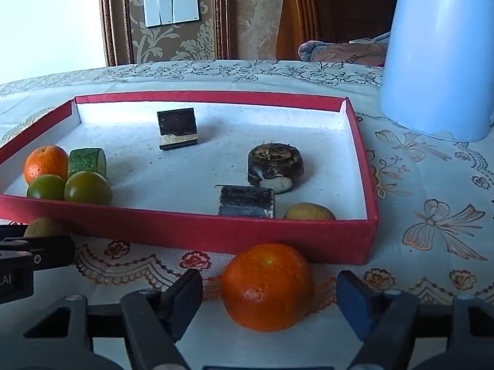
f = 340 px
[request] If the photo were cut vertically halfway between the orange near [267, 283] and the tall pale-blue electric kettle, would the orange near [267, 283] be on the right or left piece?
[reply] left
[request] If the camera focused exactly on the yellowish fruit near [304, 210], would the orange near [267, 283] be blurred because it lies in front of the focus or behind the focus?
[reply] in front of the focus
[request] If the yellowish fruit near [304, 210] were in the middle of the frame, which direction, right or left, would the camera turn to put the tall pale-blue electric kettle there instead?
[reply] right
[request] If each object's y is its pixel distance from the top edge of the image, which is nearer zero, the yellowish fruit near [304, 210] or the tall pale-blue electric kettle?
[reply] the tall pale-blue electric kettle
[request] If a cord tied at the lens exactly reached the tall pale-blue electric kettle, would it be too short for the orange near [267, 283]?
[reply] no
